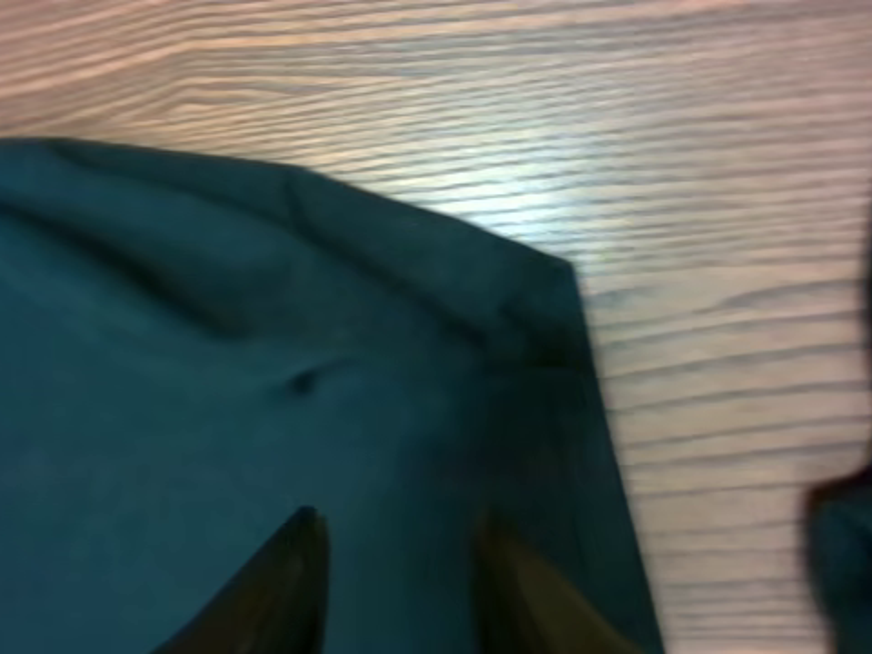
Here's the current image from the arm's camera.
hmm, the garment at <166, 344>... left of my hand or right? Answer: The garment at <166, 344>? left.
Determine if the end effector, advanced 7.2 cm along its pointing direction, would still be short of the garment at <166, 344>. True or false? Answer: true
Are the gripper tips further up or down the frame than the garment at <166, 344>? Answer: In the frame, the gripper tips appear further down.
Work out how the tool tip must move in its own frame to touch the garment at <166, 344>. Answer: Go 8.7 cm to the left, 2.7 cm down and 12.4 cm forward.
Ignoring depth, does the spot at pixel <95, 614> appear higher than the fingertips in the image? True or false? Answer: False.
